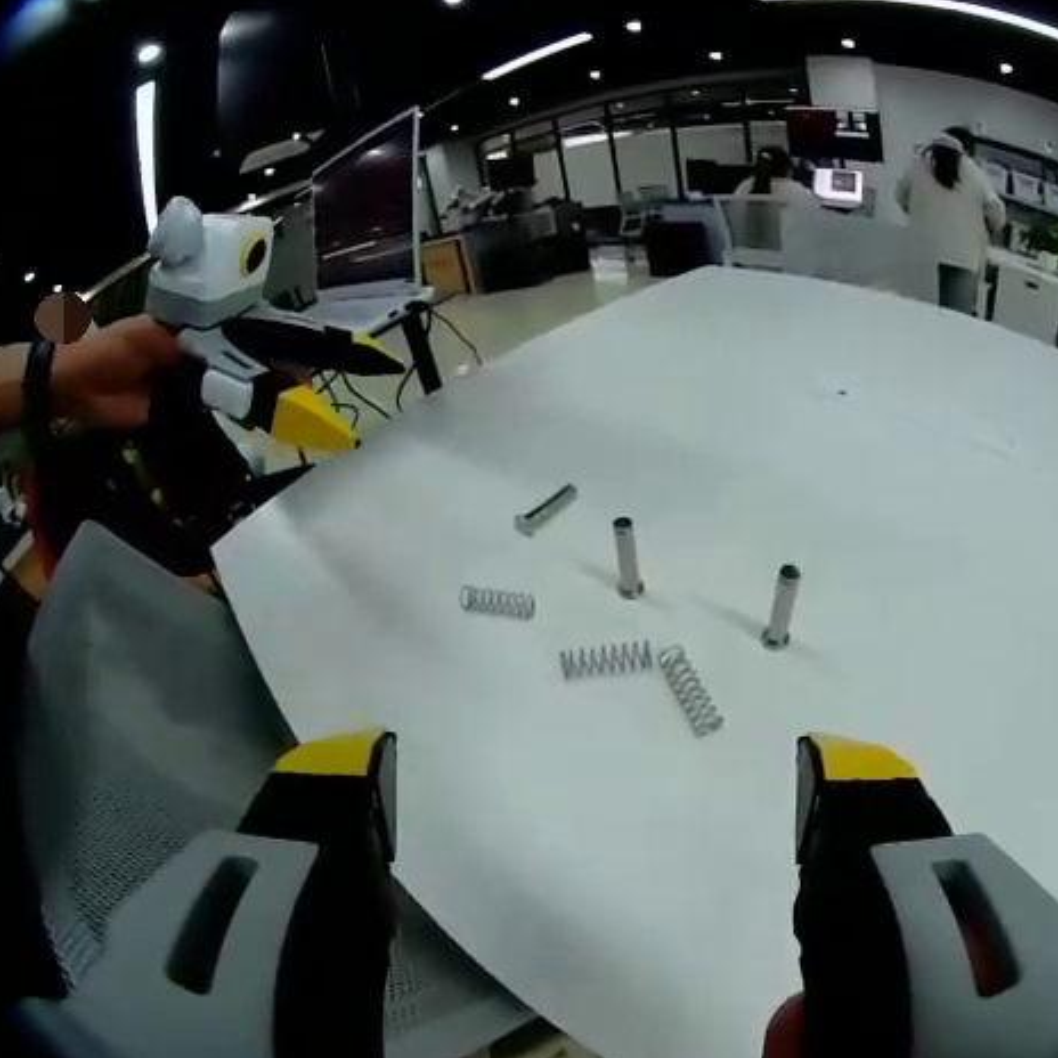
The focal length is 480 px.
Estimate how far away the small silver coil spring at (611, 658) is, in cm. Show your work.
Real size: about 5.2 cm
Edge pixels: (562, 664), (651, 655)
Apparent size = sqrt((651 - 562)^2 + (664 - 655)^2) = 89 px
Distance = focal length * real size / apparent size = 480 * 5.2 / 89 = 28.0 cm
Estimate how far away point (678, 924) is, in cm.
15.8
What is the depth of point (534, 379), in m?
0.613
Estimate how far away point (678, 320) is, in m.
0.733
